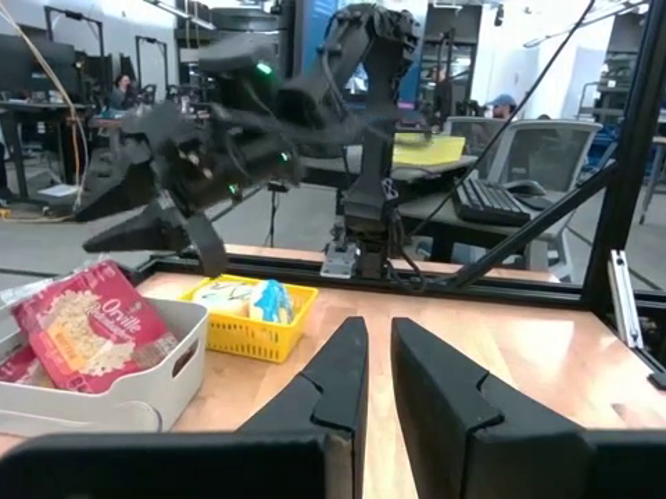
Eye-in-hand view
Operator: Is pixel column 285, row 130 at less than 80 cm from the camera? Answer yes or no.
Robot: Yes.
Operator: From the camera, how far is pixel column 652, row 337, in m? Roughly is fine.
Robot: 0.69 m.
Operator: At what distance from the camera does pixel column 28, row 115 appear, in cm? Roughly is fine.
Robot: 364 cm.
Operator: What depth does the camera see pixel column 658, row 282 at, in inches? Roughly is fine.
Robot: 114 in.
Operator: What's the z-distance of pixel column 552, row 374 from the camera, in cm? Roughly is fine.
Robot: 52 cm.
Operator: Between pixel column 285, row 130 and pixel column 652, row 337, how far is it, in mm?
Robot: 659 mm.
